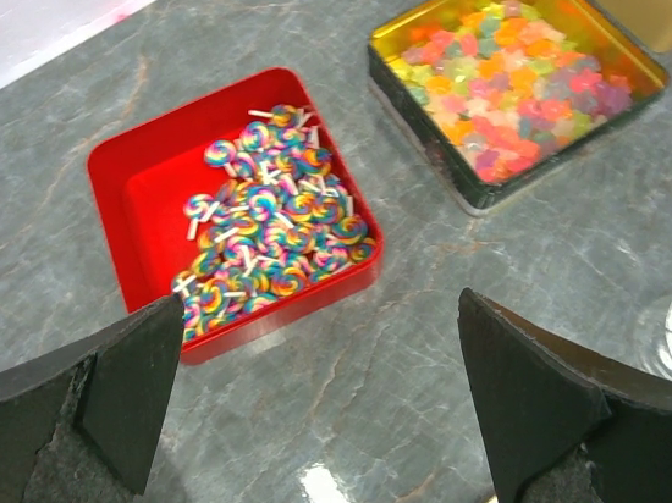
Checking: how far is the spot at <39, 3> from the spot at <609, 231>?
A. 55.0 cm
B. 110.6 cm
A.
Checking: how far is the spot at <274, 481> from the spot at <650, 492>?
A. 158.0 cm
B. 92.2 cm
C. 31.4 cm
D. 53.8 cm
C.
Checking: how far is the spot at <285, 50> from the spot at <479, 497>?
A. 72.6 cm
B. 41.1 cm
B.
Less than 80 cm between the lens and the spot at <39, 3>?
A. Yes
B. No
A.
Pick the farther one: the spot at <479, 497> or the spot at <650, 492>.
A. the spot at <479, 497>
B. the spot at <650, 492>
A.
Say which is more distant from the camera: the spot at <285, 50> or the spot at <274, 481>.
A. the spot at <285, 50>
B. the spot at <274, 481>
A.
